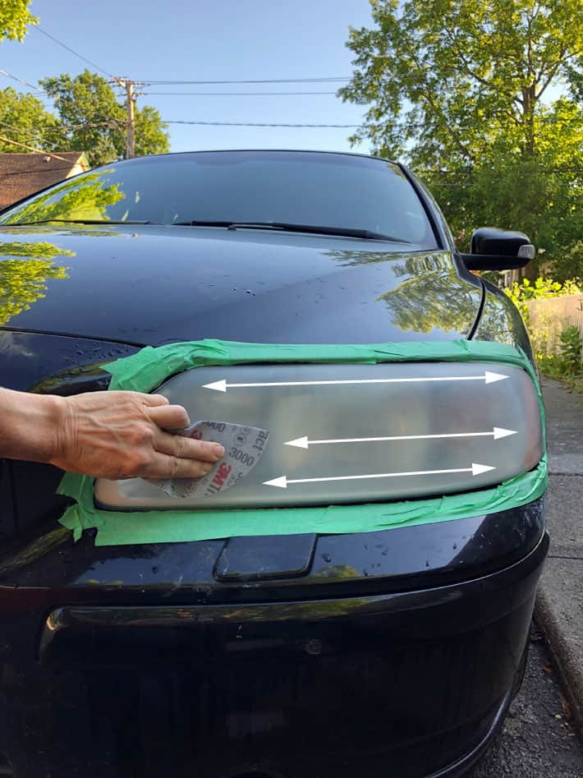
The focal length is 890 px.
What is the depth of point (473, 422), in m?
1.054
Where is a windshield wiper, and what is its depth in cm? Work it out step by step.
Position in the image: (297, 229)
Edges: (172, 223), (409, 241)
Apparent size = √((409 − 172)² + (241 − 223)²) = 238 px
Physical size ≈ 46.1 cm
Depth = focal length × physical size ÷ apparent size = 890 × 46.1 ÷ 238 = 172.4 cm
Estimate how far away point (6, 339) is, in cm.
103.1
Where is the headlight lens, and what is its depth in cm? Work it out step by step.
Position in the image: (341, 428)
Edges: (98, 481), (539, 418)
Apparent size = √((539 − 98)² + (481 − 418)²) = 445 px
Physical size ≈ 50.9 cm
Depth = focal length × physical size ÷ apparent size = 890 × 50.9 ÷ 445 = 101.8 cm
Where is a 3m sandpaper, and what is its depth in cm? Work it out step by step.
Position in the image: (227, 466)
Edges: (167, 494), (266, 430)
Apparent size = √((266 − 167)² + (494 − 430)²) = 118 px
Physical size ≈ 13.0 cm
Depth = focal length × physical size ÷ apparent size = 890 × 13.0 ÷ 118 = 98.1 cm
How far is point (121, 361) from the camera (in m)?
1.008
